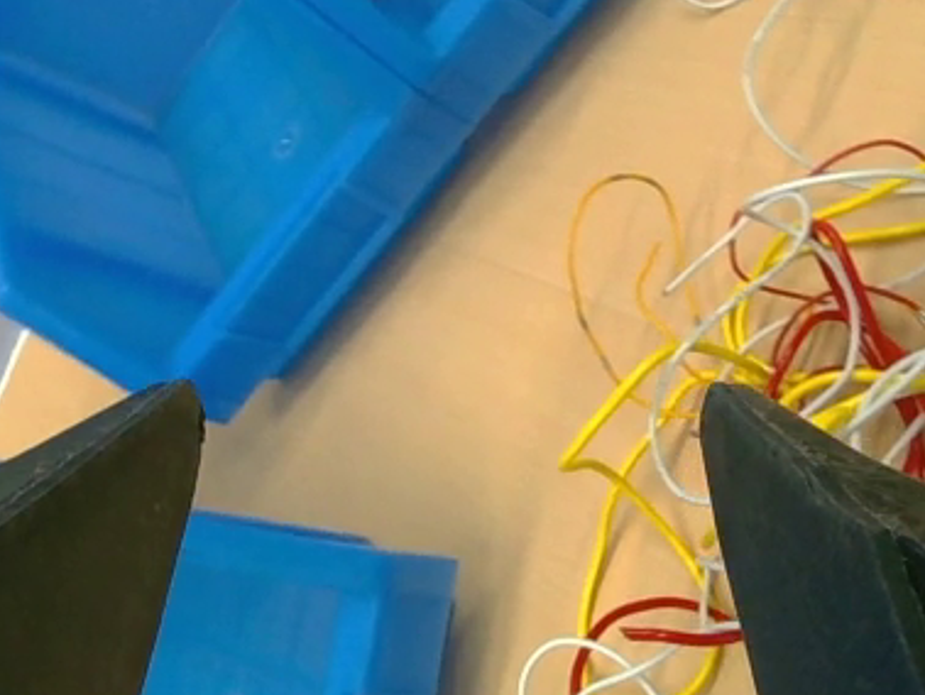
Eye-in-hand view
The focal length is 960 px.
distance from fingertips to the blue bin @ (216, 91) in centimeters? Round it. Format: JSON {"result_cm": 38}
